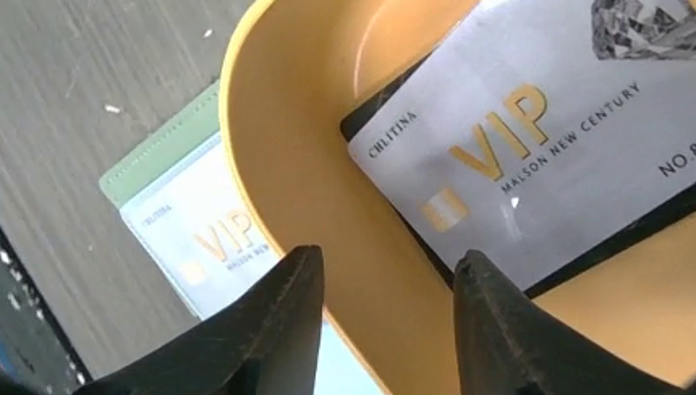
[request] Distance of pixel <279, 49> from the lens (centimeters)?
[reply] 14.3
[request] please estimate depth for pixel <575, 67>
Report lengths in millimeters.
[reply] 130
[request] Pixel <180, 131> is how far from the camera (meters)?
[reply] 0.216
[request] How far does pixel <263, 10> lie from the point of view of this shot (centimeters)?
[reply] 12.7
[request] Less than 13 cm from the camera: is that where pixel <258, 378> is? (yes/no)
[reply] Yes.
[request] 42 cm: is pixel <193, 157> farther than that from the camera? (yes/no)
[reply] No.
